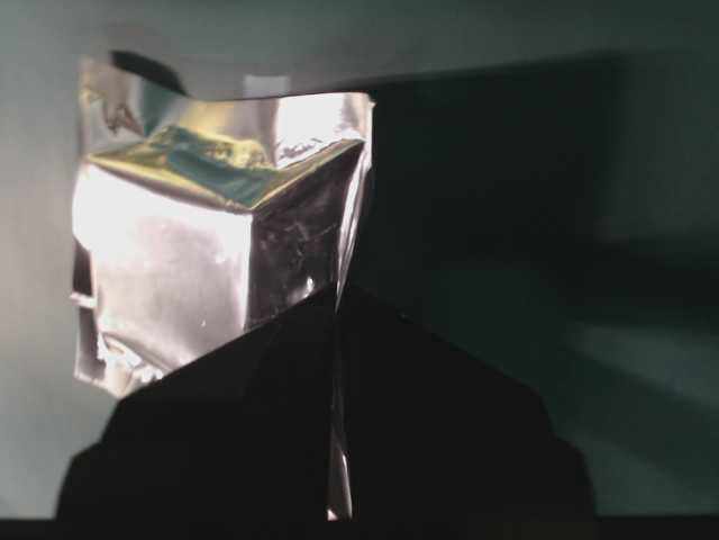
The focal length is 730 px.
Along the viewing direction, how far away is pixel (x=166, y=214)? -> 0.197 m
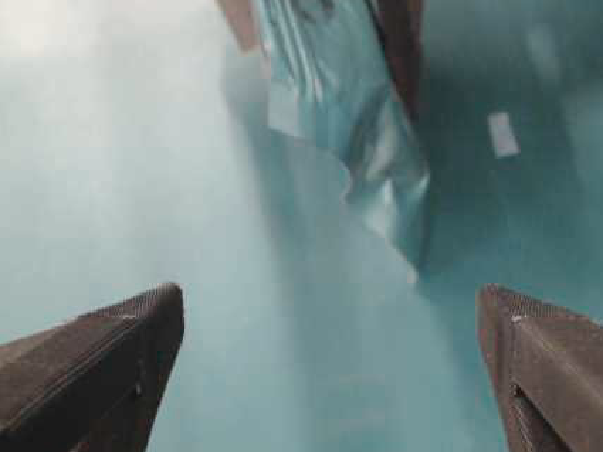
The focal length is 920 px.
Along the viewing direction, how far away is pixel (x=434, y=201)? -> 0.365 m
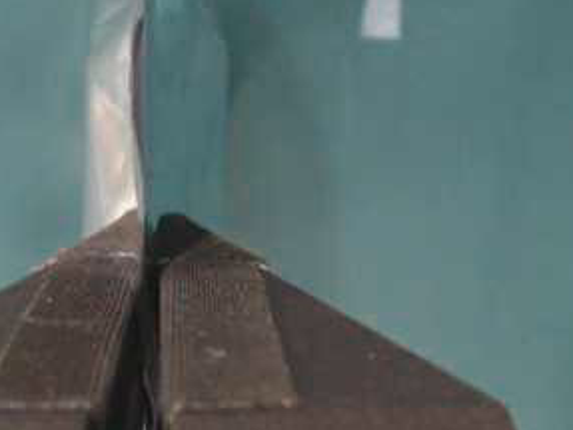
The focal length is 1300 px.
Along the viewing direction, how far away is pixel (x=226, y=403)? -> 0.092 m
